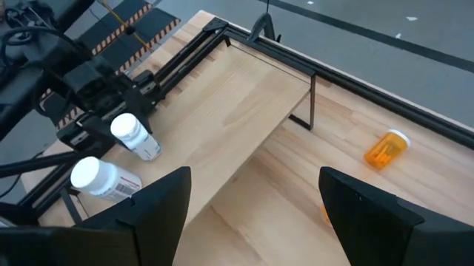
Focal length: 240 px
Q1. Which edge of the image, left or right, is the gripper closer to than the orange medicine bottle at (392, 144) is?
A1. left

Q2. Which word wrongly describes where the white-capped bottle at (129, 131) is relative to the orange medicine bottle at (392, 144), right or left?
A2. right

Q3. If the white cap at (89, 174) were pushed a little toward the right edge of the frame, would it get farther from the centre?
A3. no

